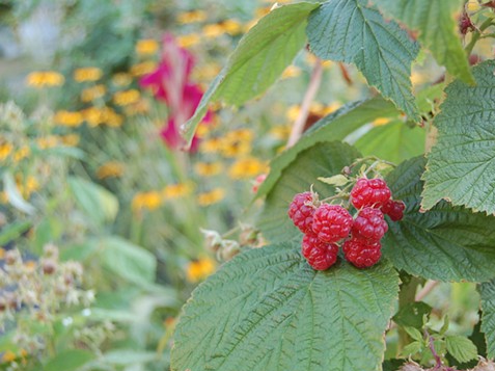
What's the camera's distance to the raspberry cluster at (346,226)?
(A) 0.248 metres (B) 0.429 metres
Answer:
(B) 0.429 metres
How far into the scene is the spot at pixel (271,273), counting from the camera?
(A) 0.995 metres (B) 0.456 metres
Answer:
(B) 0.456 metres
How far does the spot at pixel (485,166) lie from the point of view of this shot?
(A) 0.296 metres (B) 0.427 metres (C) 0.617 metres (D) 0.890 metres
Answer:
(B) 0.427 metres
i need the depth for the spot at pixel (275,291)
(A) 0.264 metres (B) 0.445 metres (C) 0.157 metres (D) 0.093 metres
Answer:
(B) 0.445 metres
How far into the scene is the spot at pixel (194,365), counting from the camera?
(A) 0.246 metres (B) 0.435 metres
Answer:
(B) 0.435 metres
